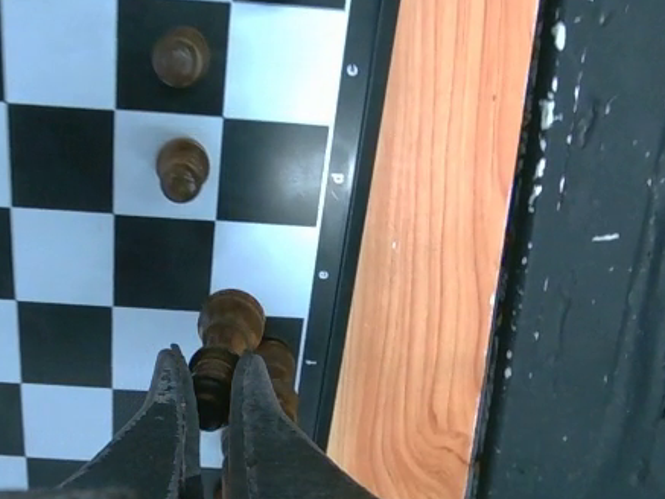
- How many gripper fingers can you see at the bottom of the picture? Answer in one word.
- Two
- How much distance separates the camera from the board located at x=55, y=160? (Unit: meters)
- Roughly 0.188 m from the viewpoint.
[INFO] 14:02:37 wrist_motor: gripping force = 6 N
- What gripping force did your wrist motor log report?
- 6 N
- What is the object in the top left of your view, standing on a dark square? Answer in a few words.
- A brown chess pawn
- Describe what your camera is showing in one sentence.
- My gripper is holding a brown wooden chess piece over a black and white chessboard, with other brown pieces nearby and a strip of light wood to the right.
